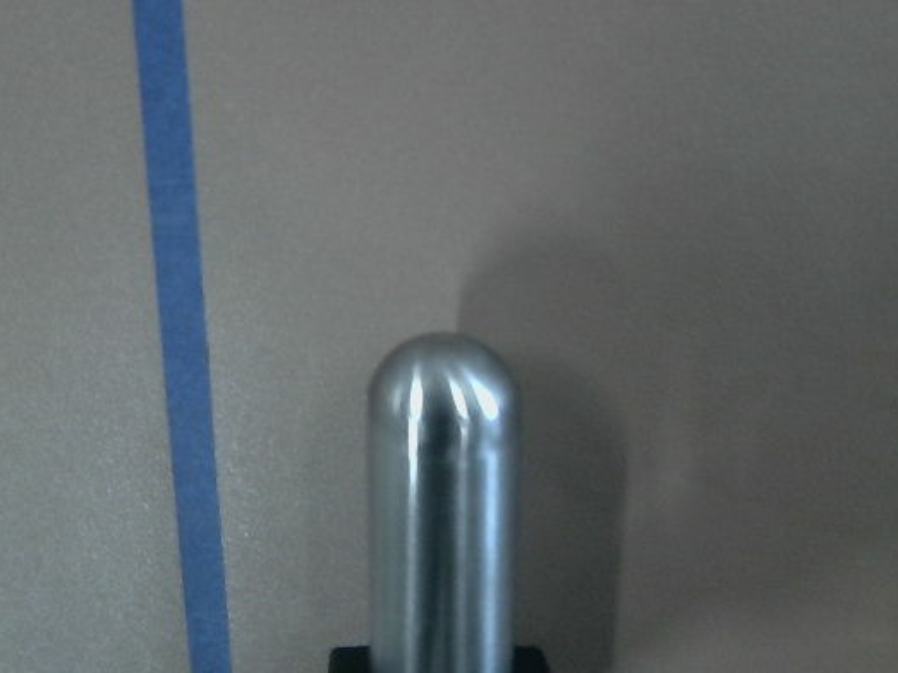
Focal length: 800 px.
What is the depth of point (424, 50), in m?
0.133
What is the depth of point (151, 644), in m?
0.177
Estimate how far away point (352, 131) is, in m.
0.139
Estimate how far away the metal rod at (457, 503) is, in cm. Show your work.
Actual size ≈ 2.3 cm
Opposite edges: (370, 503), (514, 503)
Size in the image = 514 - 370 = 144 px
Depth = focal length × actual size / size in the image = 800 × 2.3 / 144 = 12.8 cm
